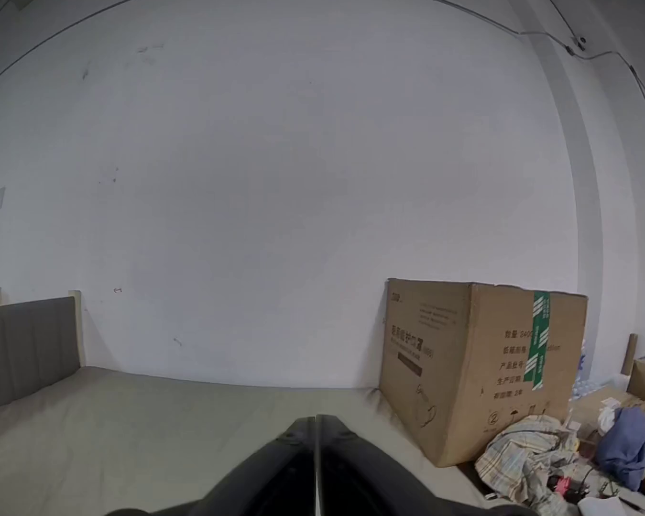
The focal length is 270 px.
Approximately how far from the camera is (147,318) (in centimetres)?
105.3

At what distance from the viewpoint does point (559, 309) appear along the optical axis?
58.8cm

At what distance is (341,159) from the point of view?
1.19 metres

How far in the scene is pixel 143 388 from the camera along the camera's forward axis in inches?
33.98

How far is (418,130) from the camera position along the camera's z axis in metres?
1.23

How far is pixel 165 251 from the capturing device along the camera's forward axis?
3.564ft

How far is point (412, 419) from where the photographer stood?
0.74 metres

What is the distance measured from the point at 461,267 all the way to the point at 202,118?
143.2 cm

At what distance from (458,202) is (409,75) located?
75.7cm

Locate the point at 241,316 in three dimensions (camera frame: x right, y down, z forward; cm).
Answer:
(-34.6, 24.3, 109.8)

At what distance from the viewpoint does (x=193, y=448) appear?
0.55 m

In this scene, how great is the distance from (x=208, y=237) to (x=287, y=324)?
50.8 cm

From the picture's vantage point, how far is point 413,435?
27.46 inches

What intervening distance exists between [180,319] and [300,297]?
54.5 cm

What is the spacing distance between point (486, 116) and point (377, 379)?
157.3cm

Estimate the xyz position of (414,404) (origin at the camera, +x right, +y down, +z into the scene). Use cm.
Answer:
(30.0, 46.3, 75.3)

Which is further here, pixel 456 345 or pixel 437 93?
pixel 437 93

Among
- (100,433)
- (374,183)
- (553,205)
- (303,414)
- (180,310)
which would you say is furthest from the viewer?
(553,205)

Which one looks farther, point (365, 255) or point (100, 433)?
point (365, 255)

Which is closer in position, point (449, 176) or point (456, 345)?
point (456, 345)

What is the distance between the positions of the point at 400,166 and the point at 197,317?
114.5 centimetres

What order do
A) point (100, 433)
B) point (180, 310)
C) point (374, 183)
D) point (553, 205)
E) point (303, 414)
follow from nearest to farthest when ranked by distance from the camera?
point (100, 433) → point (303, 414) → point (180, 310) → point (374, 183) → point (553, 205)

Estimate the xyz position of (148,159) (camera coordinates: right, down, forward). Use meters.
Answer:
(-0.830, -0.510, 1.109)
